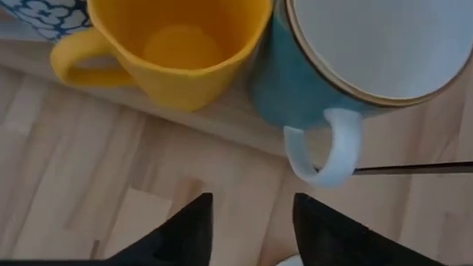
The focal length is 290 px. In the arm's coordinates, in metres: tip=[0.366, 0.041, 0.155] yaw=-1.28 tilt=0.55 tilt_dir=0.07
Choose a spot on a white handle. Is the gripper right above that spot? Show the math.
White handle: at (343, 119)
Where the gripper would land: (220, 212)
Gap right in the picture ≈ 0.045 m
Gap up in the picture ≈ 0.042 m
Picture right, in the arm's axes = (cos(yaw), sin(yaw)) = (cos(-1.28), sin(-1.28)) = (0.287, -0.958)
Picture up, in the arm's axes = (-sin(yaw), cos(yaw)) = (0.958, 0.287)
Move = gap right · picture right + gap up · picture up = 0.045 · (0.287, -0.958) + 0.042 · (0.958, 0.287) = (0.053, -0.031) m
Goal = tip + move = (0.366, 0.041) + (0.053, -0.031) = (0.419, 0.010) m
Length of the move = √(0.053² + (-0.031)²) = 0.061 m
Lined up (within 0.02 m)? 0.061 ≥ 0.02, so no
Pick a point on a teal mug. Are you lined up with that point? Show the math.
Teal mug: at (360, 55)
Where the gripper would land: (220, 212)
Gap right in the picture ≈ 0.046 m
Gap up in the picture ≈ 0.066 m
Picture right, in the arm's axes = (cos(yaw), sin(yaw)) = (cos(-1.28), sin(-1.28)) = (0.287, -0.958)
Picture up, in the arm's axes = (-sin(yaw), cos(yaw)) = (0.958, 0.287)
Move = gap right · picture right + gap up · picture up = 0.046 · (0.287, -0.958) + 0.066 · (0.958, 0.287) = (0.076, -0.025) m
Goal = tip + move = (0.366, 0.041) + (0.076, -0.025) = (0.442, 0.016) m
Length of the move = √(0.076² + (-0.025)²) = 0.080 m
Lined up (within 0.02 m)? 0.080 ≥ 0.02, so no
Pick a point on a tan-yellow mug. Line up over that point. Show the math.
Tan-yellow mug: at (180, 40)
Where the gripper would land: (220, 212)
Gap right in the picture ≈ -0.038 m
Gap up in the picture ≈ 0.127 m
Picture right, in the arm's axes = (cos(yaw), sin(yaw)) = (cos(-1.28), sin(-1.28)) = (0.287, -0.958)
Picture up, in the arm's axes = (-sin(yaw), cos(yaw)) = (0.958, 0.287)
Move = gap right · picture right + gap up · picture up = -0.038 · (0.287, -0.958) + 0.127 · (0.958, 0.287) = (0.111, 0.073) m
Goal = tip + move = (0.366, 0.041) + (0.111, 0.073) = (0.477, 0.114) m
Length of the move = √(0.111² + 0.073²) = 0.133 m
Lined up before the move (within 0.02 m)? 0.133 ≥ 0.02, so no
